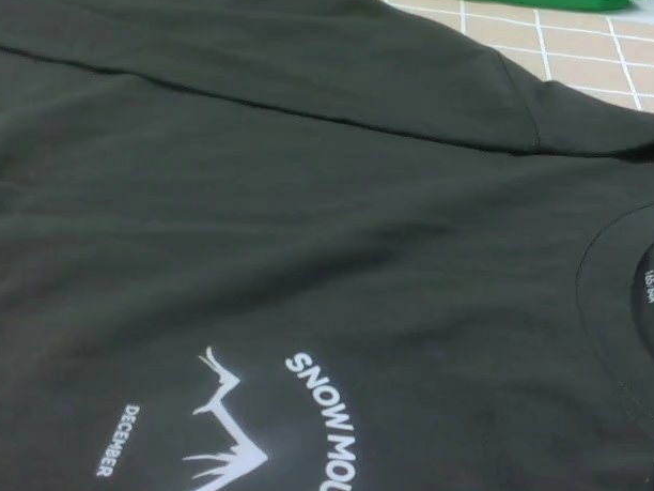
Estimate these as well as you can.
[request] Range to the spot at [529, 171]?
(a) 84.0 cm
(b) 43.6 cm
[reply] (b) 43.6 cm
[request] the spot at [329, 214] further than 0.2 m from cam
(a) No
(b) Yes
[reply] (b) Yes
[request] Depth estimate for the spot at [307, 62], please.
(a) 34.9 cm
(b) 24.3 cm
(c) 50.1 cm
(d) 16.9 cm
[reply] (c) 50.1 cm
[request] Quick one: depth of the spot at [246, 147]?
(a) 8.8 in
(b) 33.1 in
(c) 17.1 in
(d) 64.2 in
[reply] (c) 17.1 in
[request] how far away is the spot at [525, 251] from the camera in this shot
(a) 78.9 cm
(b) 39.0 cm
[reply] (b) 39.0 cm
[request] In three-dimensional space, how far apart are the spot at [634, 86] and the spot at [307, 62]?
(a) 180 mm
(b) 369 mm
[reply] (a) 180 mm
